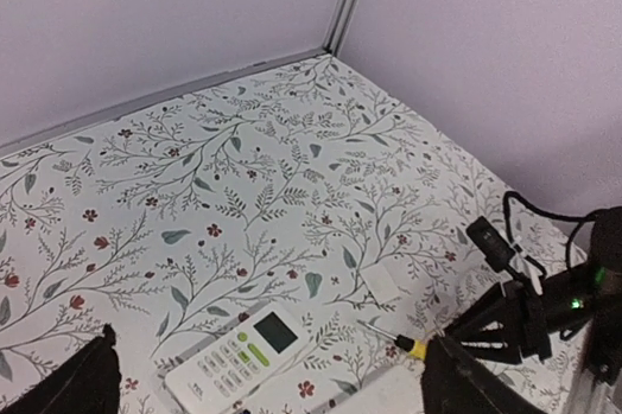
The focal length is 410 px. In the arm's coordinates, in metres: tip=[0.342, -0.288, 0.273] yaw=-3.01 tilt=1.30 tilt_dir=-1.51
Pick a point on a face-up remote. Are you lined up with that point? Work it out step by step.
Face-up remote: at (237, 363)
Going straight down, the gripper lands: below the picture
Offset right in the picture ≈ 0.033 m
Offset up in the picture ≈ 0.086 m
Picture right, in the arm's axes = (cos(yaw), sin(yaw)) = (cos(-3.01), sin(-3.01)) = (-0.991, -0.131)
Picture up, in the arm's axes = (-sin(yaw), cos(yaw)) = (0.131, -0.991)
Move = offset right × picture right + offset up × picture up = 0.033 × (-0.991, -0.131) + 0.086 × (0.131, -0.991) = (-0.021, -0.090) m
New position = tip + move = (0.342, -0.288) + (-0.021, -0.090) = (0.321, -0.378) m
Length of the move = √((-0.021)² + (-0.090)²) = 0.092 m
Lined up (within 0.02 m)? 0.092 ≥ 0.02, so no
